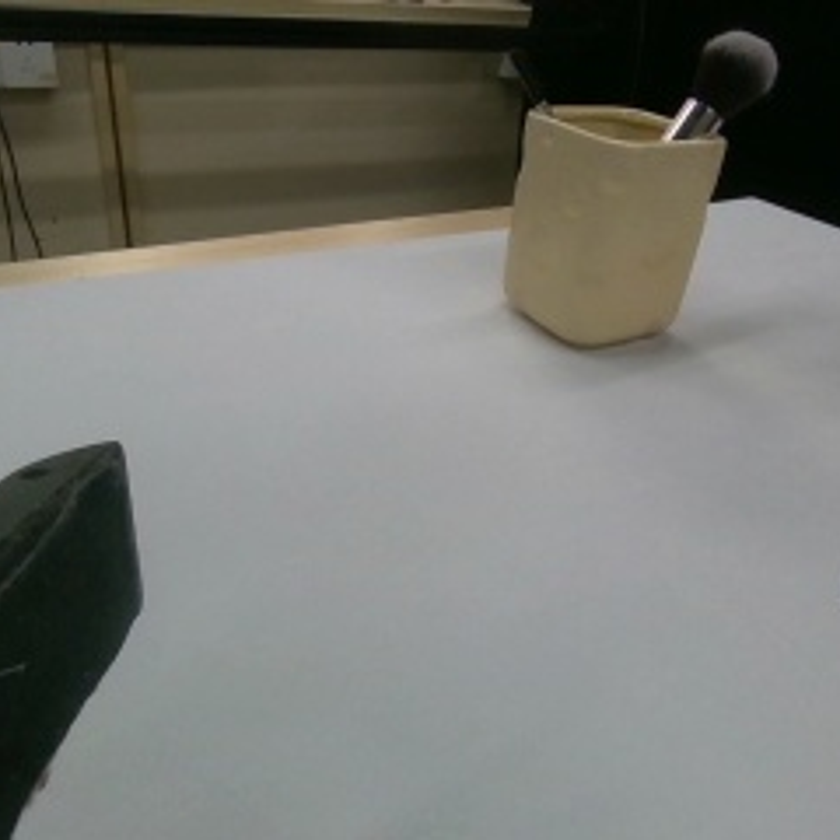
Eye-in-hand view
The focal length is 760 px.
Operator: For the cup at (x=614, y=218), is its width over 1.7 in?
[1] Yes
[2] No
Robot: 1
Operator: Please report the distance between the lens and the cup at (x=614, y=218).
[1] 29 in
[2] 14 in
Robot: 2
